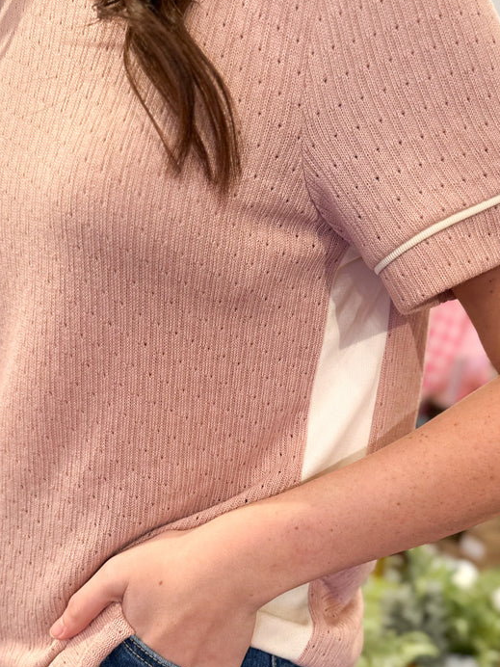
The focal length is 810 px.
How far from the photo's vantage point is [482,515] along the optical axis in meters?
0.50

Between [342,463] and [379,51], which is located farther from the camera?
[342,463]

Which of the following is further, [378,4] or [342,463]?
[342,463]

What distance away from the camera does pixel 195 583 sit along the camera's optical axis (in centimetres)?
51

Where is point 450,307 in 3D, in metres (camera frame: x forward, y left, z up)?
(2.48, -0.61, 0.08)

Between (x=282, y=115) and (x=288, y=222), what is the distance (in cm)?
6

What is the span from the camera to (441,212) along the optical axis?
1.55 feet

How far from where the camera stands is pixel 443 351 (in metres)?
2.46

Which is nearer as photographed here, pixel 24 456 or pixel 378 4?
pixel 378 4

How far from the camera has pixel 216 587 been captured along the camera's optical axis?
0.51 meters

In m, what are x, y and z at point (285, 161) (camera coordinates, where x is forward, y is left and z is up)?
(0.50, -0.02, 0.11)

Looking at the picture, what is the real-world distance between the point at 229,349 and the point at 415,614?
147 cm

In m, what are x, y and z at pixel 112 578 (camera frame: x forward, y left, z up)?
(0.54, 0.09, -0.17)

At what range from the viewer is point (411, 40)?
18.6 inches

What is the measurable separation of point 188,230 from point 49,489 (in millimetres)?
221

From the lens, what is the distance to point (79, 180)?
0.52 m

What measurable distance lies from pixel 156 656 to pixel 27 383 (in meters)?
0.21

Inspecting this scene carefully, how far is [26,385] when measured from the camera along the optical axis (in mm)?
569

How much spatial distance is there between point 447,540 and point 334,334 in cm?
222

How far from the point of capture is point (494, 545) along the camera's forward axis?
2548mm

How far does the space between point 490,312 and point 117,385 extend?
0.25m
